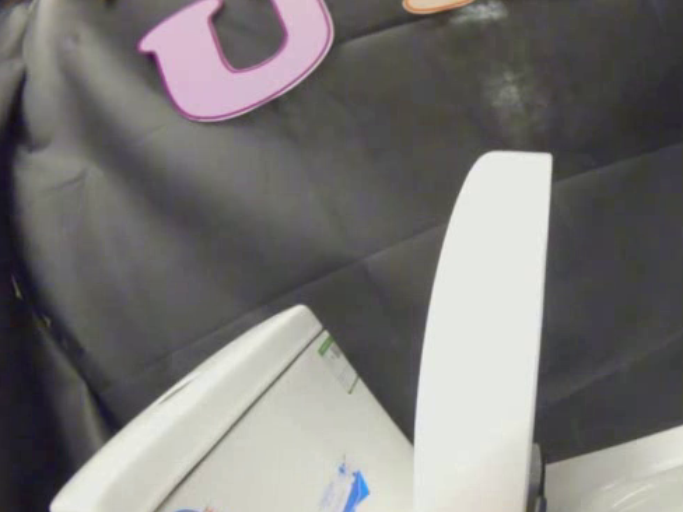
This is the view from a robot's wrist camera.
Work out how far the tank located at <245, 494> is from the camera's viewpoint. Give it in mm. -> 295 millimetres
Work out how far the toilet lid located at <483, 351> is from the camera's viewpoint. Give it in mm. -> 123 millimetres
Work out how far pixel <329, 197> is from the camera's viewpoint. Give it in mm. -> 660 millimetres
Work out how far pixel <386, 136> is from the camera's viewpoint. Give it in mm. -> 647 millimetres
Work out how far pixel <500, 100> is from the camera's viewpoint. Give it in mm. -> 628 millimetres
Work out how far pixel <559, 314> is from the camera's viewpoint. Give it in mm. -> 637 millimetres
